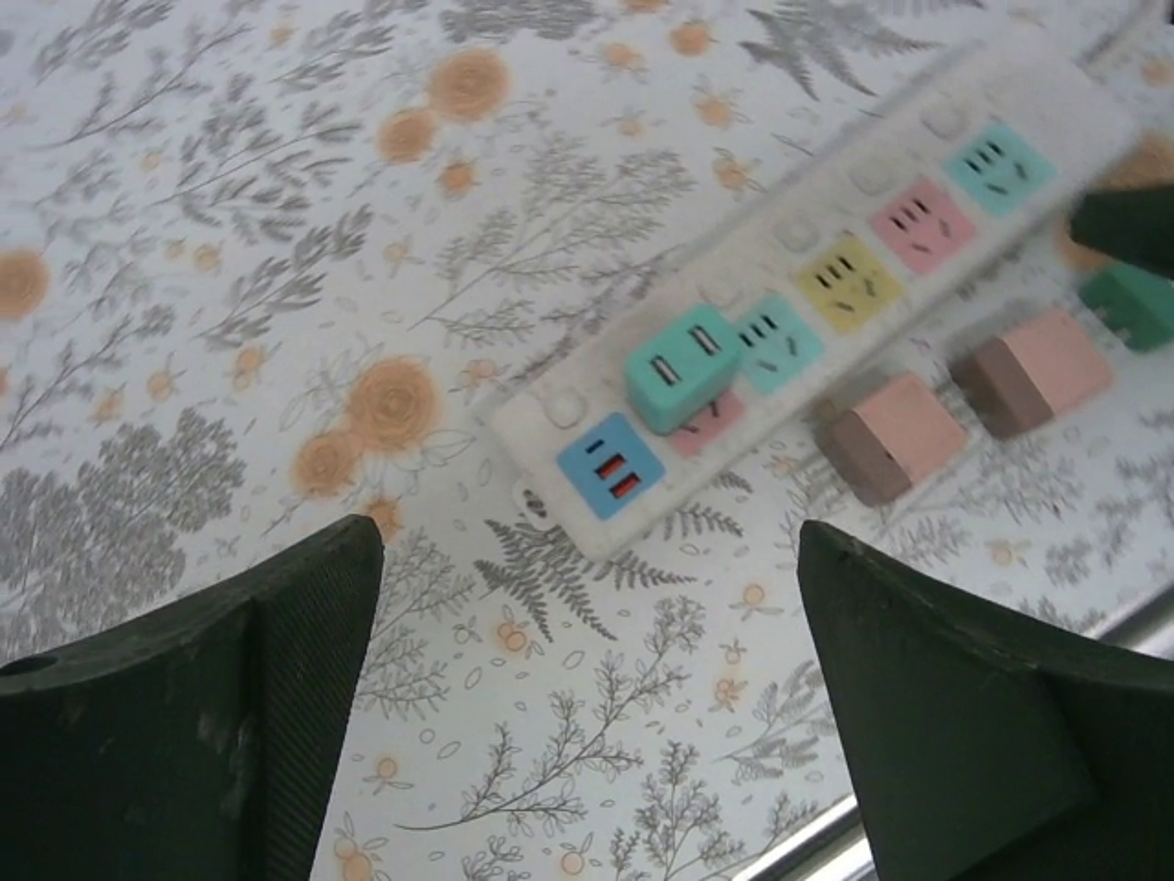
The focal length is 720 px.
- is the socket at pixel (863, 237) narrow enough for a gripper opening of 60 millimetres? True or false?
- False.
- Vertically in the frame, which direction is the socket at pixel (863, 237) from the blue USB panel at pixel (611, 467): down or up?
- Up.
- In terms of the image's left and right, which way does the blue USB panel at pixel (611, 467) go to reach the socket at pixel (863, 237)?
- Right.
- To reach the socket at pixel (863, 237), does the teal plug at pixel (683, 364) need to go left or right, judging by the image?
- Right.
